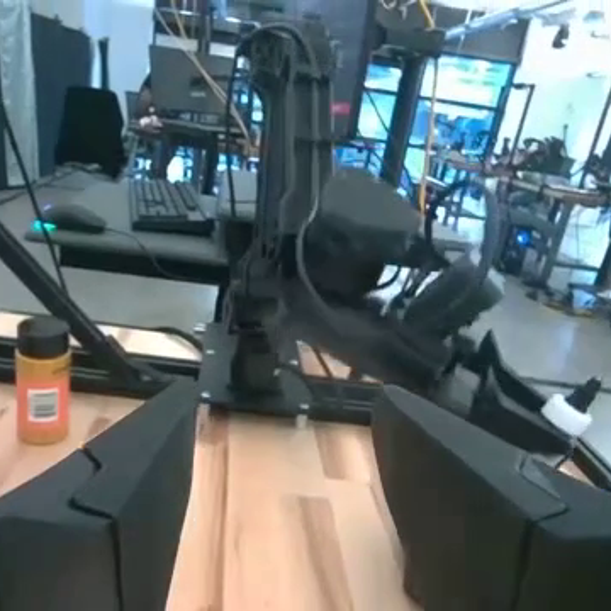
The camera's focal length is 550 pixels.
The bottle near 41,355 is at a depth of 47.9 cm.
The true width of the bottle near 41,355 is 4.5 cm.
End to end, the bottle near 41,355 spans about 11.7 cm.
